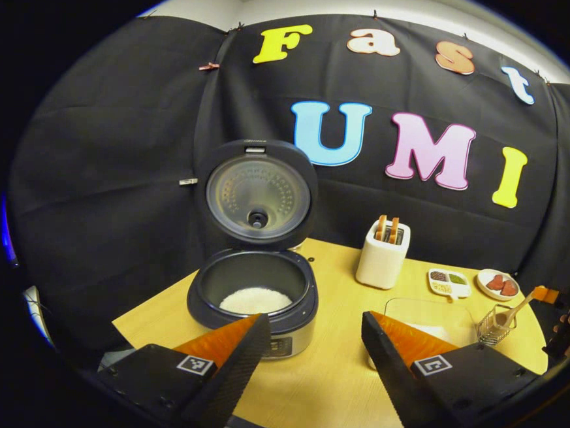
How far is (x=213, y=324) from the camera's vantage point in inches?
10.31

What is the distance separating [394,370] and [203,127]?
1149mm

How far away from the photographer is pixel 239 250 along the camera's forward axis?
0.46m

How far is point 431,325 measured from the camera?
35.8 cm

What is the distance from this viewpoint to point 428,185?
64.8 cm

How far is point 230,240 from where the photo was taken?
1.501ft

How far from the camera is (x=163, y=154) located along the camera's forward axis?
802 mm

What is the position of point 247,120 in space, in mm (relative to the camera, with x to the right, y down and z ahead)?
(-189, -487, 869)

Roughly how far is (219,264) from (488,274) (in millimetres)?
918

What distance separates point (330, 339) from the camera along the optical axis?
1.223ft

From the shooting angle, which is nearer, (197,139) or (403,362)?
(403,362)

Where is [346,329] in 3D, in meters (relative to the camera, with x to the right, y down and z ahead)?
(0.132, 0.303, 0.400)

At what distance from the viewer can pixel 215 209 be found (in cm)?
42.8

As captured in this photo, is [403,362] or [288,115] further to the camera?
[288,115]

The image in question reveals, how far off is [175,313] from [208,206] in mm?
323

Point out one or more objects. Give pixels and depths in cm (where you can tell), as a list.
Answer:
- clear container (431, 314)
- rice cooker (254, 295): 44.2 cm
- holder (493, 329)

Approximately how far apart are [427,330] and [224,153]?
2.024 feet

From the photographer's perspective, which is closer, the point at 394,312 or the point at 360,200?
the point at 394,312
